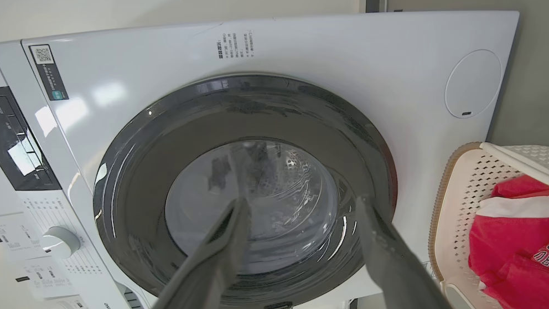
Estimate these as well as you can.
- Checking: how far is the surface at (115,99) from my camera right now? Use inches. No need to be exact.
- Approximately 14 in.
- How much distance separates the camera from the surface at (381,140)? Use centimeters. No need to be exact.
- Approximately 36 cm.
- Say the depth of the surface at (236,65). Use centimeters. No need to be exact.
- Roughly 34 cm.
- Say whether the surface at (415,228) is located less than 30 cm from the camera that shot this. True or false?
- false
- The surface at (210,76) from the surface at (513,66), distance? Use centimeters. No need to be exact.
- Around 42 cm.
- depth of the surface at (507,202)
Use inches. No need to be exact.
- Its depth is about 14 in.
